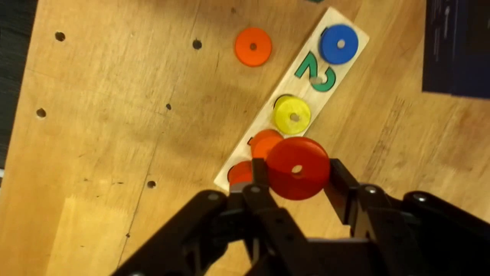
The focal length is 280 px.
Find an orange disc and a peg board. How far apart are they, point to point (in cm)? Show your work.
Orange disc: at (253, 55), depth: about 28.2 cm
Peg board: at (289, 86), depth: about 29.1 cm
Difference across the image: about 4.8 cm
Depth difference = 29.1 - 28.2 = 0.9 cm
Straight-line distance = sqrt(difference across the image^2 + depth difference^2) = sqrt(4.8^2 + 0.9^2) = 4.9 cm
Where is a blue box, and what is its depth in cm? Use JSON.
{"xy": [455, 49], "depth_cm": 26.0}
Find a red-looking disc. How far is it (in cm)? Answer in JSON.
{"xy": [298, 153], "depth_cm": 15.6}
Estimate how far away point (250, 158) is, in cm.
30.4
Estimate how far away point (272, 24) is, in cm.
28.5
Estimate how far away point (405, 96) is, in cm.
31.4
